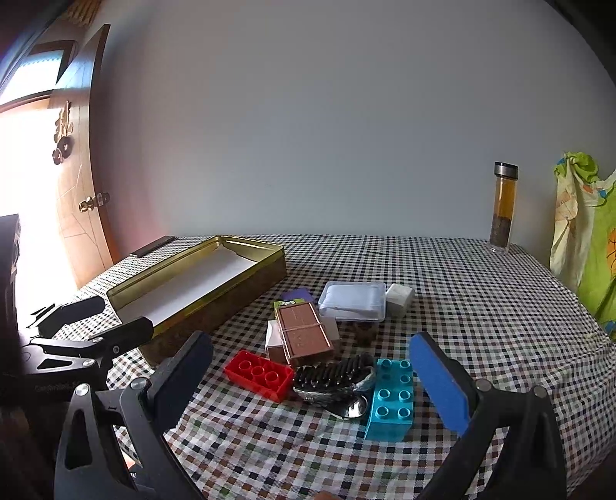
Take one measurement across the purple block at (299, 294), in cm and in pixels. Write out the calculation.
Physical size ≈ 4.0 cm
Edge pixels: (283, 293), (311, 295)
Size in pixels = sqrt((311 - 283)^2 + (295 - 293)^2) = 28 px
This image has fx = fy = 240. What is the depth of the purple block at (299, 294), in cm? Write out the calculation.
Depth = focal length * physical size / size in pixels = 240 * 4.0 / 28 = 34.3 cm
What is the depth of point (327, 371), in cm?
18.6
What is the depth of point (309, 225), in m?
0.647
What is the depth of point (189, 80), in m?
0.525
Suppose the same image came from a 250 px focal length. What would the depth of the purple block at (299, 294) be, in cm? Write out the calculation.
Depth = focal length * physical size / size in pixels = 250 * 4.0 / 28 = 35.7 cm
